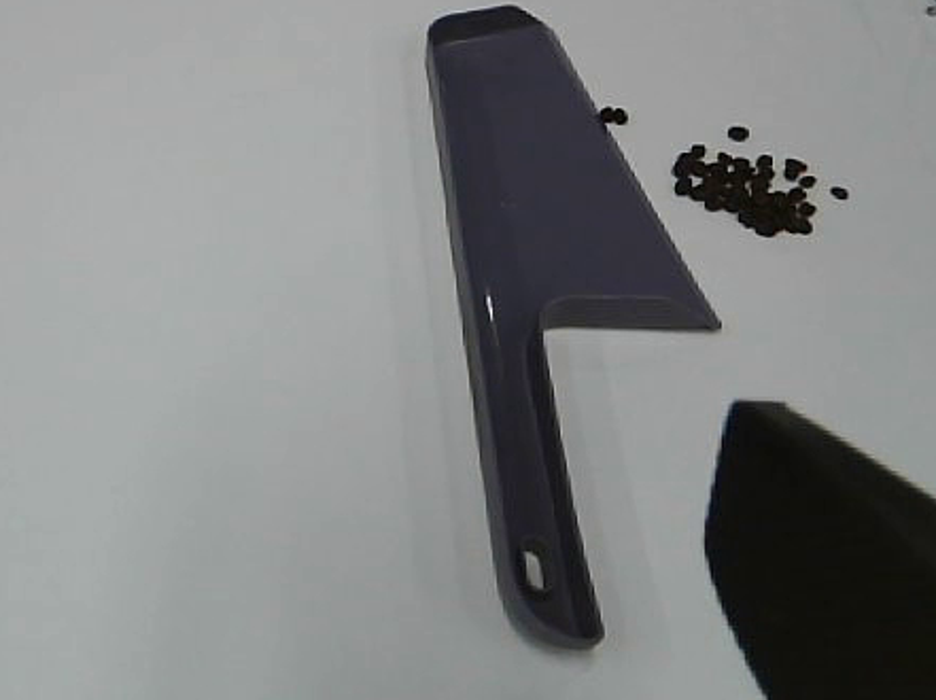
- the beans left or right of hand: right
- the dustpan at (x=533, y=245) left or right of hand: right
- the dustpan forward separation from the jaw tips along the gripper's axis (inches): 12.3
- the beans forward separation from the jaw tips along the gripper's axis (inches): 14.0
